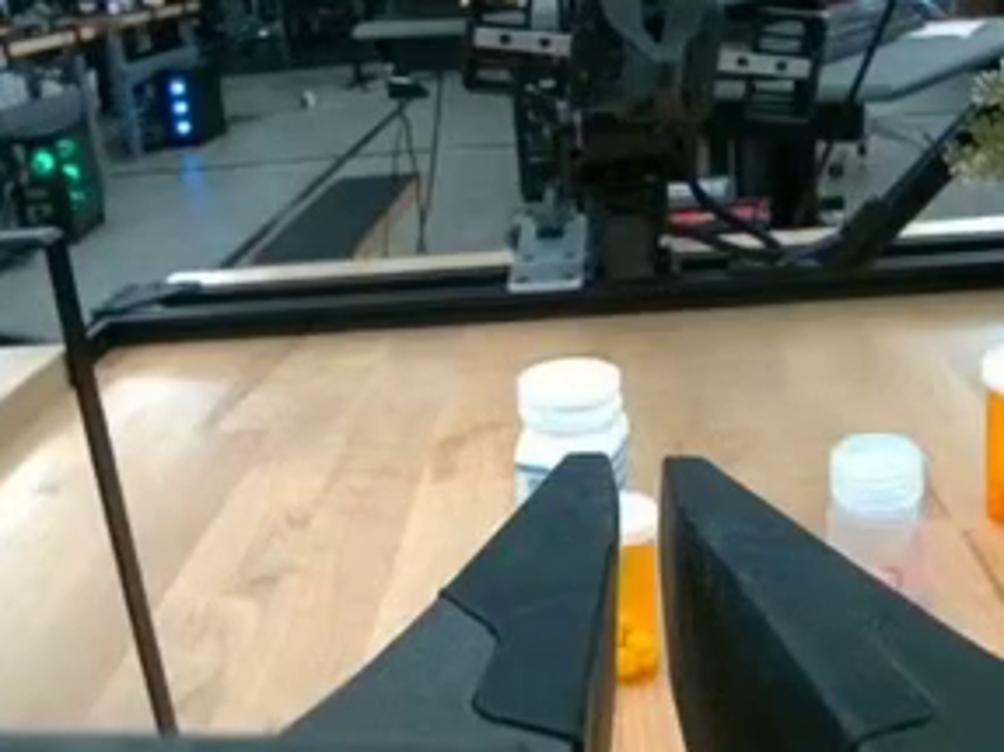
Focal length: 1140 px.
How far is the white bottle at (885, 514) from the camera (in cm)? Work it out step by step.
Real size ~ 3.1 cm
Opposite edges: (830, 514), (921, 514)
Size in pixels = 921 - 830 = 91 px
Depth = focal length * real size / size in pixels = 1140 * 3.1 / 91 = 38.8 cm
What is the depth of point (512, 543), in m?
0.08
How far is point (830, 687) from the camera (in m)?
0.06
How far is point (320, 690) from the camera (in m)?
0.40
